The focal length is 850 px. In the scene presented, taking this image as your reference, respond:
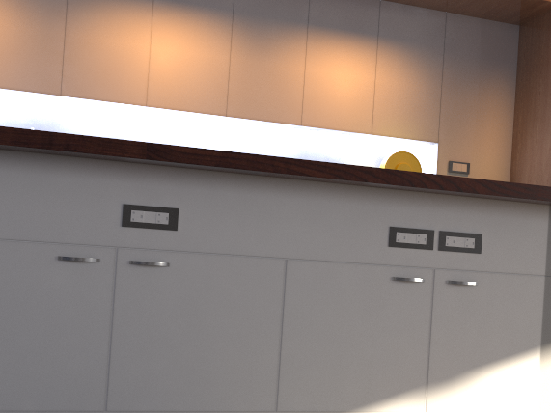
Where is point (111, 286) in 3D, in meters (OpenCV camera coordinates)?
(-0.48, 0.24, 2.56)

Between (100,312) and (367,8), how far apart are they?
369cm

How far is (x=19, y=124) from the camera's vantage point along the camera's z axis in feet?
17.5

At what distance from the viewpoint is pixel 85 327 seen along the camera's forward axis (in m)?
2.54

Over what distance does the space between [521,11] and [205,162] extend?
3.82 meters

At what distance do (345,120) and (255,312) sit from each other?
311 centimetres

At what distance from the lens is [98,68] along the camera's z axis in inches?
206

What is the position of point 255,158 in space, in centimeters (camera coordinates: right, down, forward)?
(-6, -14, 257)

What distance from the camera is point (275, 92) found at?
5.49 metres

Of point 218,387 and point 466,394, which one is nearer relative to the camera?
point 218,387

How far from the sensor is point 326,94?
18.3ft

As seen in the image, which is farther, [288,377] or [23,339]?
[288,377]

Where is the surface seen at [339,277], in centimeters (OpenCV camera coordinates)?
(21, 23, 274)

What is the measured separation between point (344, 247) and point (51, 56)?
301cm

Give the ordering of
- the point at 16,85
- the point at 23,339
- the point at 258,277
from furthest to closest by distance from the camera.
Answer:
the point at 16,85 > the point at 258,277 > the point at 23,339

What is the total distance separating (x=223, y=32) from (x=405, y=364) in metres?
3.17

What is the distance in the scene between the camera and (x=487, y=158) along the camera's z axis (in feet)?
19.2

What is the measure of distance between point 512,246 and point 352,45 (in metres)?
3.00

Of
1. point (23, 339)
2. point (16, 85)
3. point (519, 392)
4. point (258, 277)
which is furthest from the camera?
point (16, 85)

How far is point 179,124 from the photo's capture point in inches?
219

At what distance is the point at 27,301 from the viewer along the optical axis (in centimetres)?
250

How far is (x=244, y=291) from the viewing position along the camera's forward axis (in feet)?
8.73
